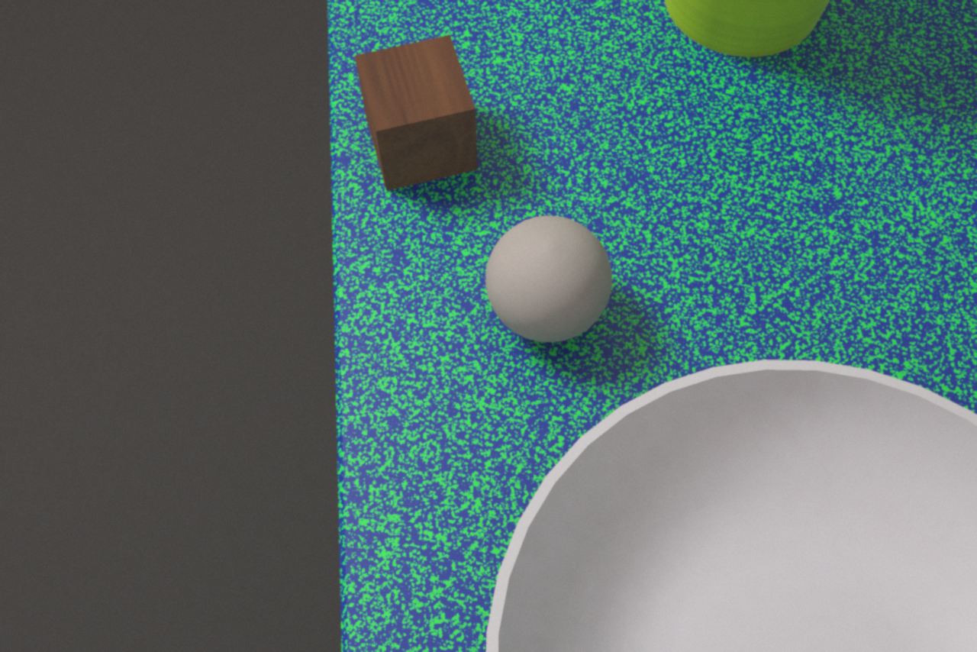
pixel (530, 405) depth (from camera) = 0.325 m
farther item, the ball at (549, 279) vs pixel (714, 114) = Pixel (714, 114)
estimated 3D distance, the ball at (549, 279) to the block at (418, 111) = 0.078 m
